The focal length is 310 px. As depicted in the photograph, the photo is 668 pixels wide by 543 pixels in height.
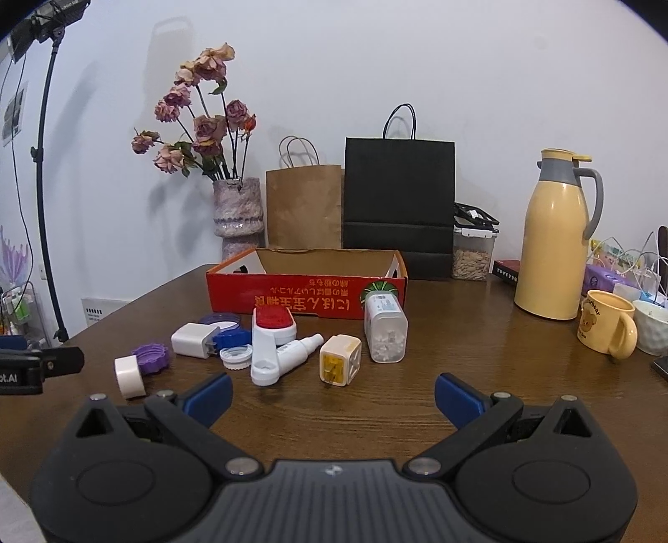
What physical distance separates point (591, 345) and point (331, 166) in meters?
0.666

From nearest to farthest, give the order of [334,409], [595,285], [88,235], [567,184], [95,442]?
[95,442], [334,409], [567,184], [595,285], [88,235]

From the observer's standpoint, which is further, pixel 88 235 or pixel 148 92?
pixel 88 235

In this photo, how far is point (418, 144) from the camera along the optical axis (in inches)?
23.97

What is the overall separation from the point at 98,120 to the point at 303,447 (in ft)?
4.318

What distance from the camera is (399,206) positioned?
657mm

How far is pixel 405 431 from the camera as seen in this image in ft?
0.823

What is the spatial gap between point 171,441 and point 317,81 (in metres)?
0.869

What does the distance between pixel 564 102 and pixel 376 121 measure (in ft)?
1.903

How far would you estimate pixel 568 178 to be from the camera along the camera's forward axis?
1.307ft

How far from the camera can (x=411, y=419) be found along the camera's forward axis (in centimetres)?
26.6

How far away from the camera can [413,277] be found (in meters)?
0.700

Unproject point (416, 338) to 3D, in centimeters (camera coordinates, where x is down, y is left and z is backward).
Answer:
(5.0, -11.4, -42.0)

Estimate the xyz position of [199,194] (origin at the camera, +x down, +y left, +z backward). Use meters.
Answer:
(-0.323, 0.406, -0.830)

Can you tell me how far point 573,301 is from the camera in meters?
0.447

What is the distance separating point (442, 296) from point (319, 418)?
1.329 ft

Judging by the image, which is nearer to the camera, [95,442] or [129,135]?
[95,442]

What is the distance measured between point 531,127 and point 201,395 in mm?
932

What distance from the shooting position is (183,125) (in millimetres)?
754

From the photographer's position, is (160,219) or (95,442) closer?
(95,442)

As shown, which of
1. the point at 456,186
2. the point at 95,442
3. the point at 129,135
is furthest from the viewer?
the point at 129,135

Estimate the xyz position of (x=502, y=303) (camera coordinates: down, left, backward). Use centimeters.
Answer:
(0.4, -32.8, -54.5)

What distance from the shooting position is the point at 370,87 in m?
0.661
